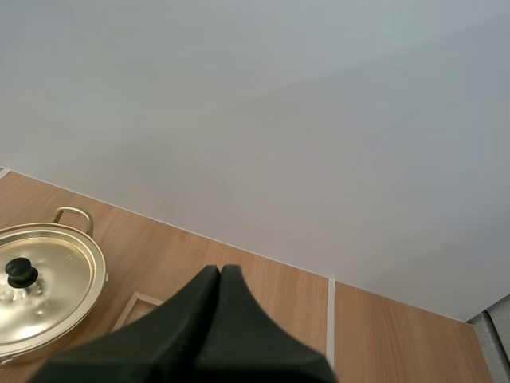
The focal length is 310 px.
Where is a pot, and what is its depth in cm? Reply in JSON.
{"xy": [53, 274], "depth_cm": 36.5}
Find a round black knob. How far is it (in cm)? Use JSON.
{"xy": [21, 274], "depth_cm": 33.1}
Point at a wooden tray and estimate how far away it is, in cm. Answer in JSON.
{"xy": [140, 305], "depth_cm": 42.6}
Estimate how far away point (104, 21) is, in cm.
34.5
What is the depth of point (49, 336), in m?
0.315
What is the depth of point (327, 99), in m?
0.350
